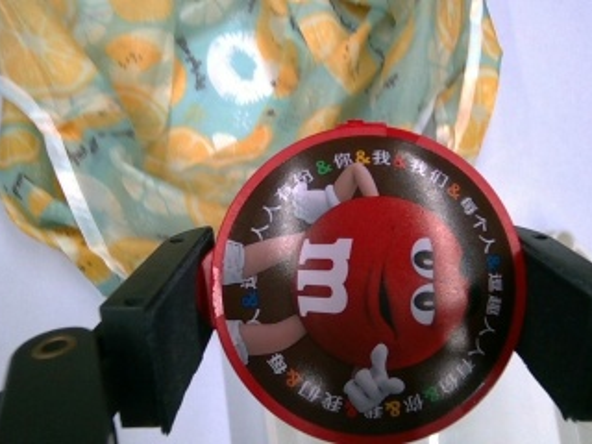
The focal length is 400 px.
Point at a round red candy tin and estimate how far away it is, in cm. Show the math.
Position in the image: (367, 269)
Edges: (213, 282), (524, 282)
Apparent size = 524 - 213 = 311 px
True size ≈ 6.2 cm
Depth = focal length × true size / apparent size = 400 × 6.2 / 311 = 8.0 cm
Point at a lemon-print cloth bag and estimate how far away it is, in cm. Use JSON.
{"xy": [160, 89], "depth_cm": 22.8}
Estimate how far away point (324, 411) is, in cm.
7.9
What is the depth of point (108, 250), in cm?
18.7
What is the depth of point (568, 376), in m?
0.072
